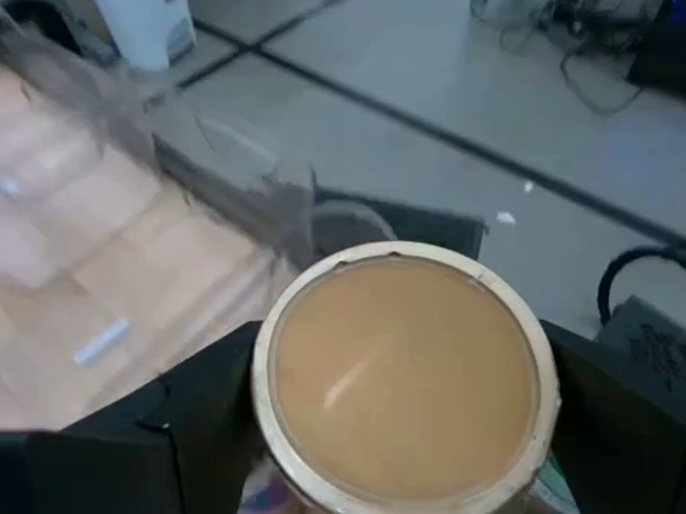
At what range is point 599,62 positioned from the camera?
193.2 centimetres

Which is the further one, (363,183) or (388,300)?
(363,183)

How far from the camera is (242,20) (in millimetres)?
2304

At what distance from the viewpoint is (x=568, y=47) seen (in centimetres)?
201.4

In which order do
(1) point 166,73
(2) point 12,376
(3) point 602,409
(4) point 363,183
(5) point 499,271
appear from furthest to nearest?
(1) point 166,73
(4) point 363,183
(5) point 499,271
(2) point 12,376
(3) point 602,409

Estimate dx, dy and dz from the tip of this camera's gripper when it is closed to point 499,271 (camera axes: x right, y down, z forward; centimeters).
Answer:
(43.4, 2.4, 119.5)

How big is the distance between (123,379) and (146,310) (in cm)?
5.0

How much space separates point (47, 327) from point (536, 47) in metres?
2.239

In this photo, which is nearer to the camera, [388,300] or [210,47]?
[388,300]

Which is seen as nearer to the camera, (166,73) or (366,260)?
(366,260)

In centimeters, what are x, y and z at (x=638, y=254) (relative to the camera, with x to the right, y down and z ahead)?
(73.8, -0.5, 113.3)

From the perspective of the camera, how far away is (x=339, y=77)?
6.412ft

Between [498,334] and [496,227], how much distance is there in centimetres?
139.4

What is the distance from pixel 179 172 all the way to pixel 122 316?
0.134m

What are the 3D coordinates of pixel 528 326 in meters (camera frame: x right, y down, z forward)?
(0.036, 0.013, 0.088)

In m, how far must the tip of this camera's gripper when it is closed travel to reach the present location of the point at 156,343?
0.245

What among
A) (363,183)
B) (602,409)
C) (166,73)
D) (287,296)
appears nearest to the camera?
(602,409)

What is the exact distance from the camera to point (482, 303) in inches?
3.63

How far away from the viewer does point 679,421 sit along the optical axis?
0.195ft

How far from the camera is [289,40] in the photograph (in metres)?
2.167

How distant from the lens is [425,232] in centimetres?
86.5

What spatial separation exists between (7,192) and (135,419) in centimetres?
44.1

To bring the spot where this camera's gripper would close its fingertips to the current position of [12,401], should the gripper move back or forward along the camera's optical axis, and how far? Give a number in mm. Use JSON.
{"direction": "forward", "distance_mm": 180}

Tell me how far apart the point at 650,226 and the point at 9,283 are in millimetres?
1581

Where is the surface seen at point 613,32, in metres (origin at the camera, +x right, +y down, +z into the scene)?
(1.193, -0.992, 1.996)

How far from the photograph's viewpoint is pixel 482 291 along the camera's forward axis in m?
0.093

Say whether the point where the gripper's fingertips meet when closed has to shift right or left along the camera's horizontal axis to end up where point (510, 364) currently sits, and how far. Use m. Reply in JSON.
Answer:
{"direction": "right", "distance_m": 0.019}
